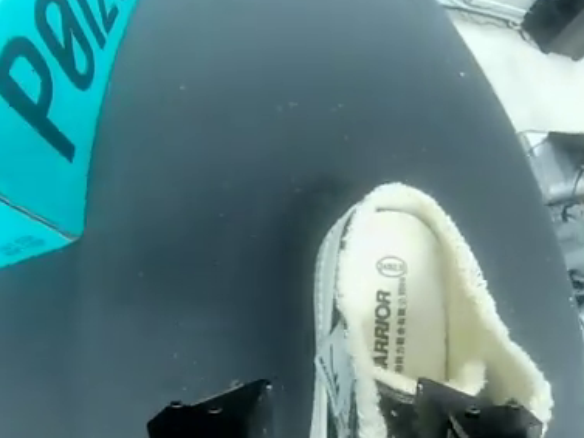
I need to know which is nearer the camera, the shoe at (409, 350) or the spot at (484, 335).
the spot at (484, 335)

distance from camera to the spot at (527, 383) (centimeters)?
9.2 centimeters

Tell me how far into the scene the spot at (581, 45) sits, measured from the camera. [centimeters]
122.5 centimeters

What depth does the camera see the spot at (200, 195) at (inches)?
8.6 inches

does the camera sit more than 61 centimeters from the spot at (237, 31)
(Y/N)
N

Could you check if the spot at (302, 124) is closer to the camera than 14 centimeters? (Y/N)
N

